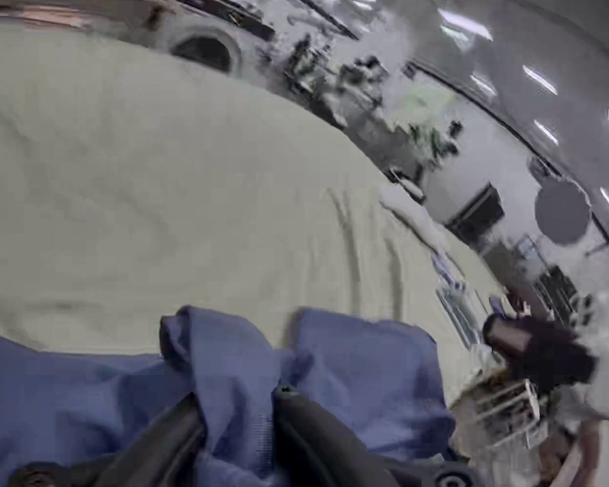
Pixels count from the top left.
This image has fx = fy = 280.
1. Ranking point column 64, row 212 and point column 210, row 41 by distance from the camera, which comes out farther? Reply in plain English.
The farther one is point column 210, row 41.
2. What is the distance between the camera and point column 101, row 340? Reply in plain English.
13.7 cm or so.
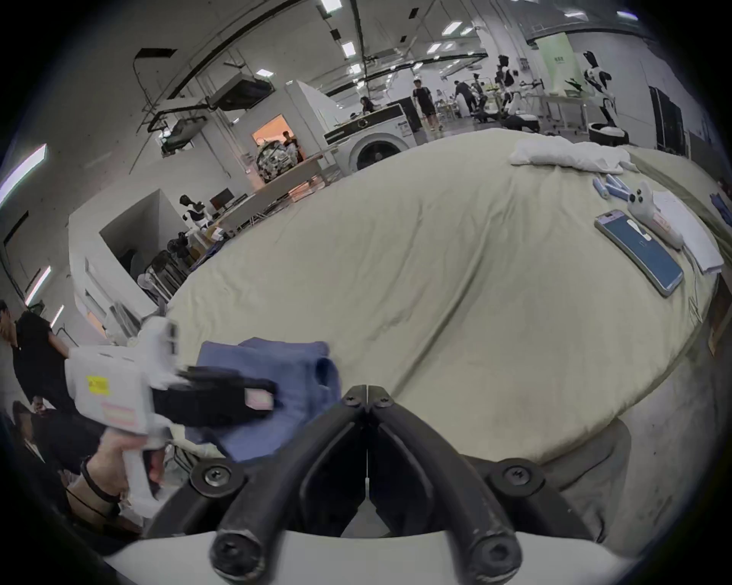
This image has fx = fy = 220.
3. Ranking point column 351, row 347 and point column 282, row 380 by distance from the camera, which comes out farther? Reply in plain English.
The farther one is point column 351, row 347.
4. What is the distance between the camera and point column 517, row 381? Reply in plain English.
14.4 cm or so.
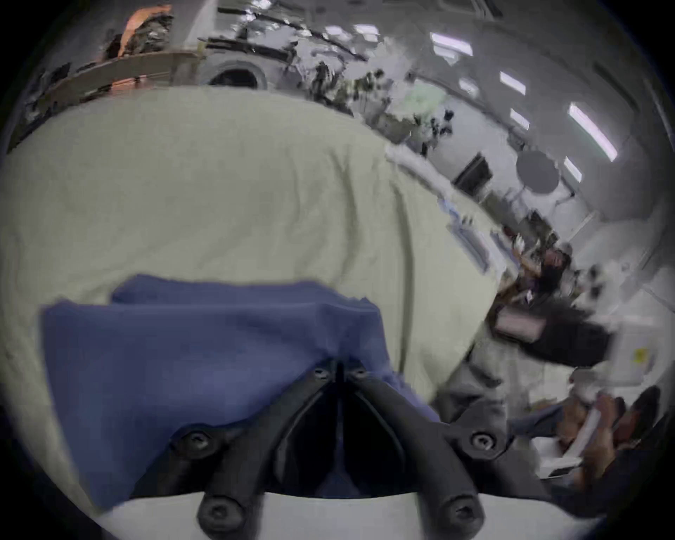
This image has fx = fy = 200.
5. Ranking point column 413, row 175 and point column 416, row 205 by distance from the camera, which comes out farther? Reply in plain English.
The farther one is point column 413, row 175.
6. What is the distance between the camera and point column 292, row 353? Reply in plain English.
10.7 cm or so.
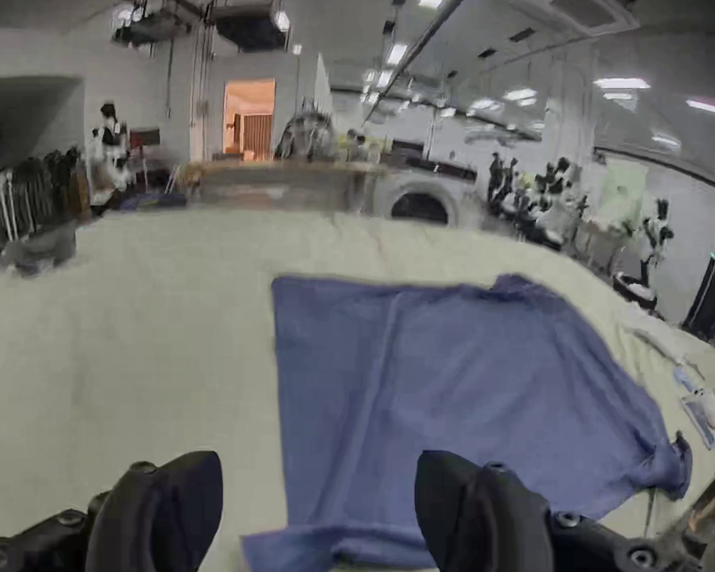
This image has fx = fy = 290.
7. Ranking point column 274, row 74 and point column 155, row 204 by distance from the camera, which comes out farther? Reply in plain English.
The farther one is point column 274, row 74.
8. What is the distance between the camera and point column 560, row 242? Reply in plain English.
384.5 cm or so.
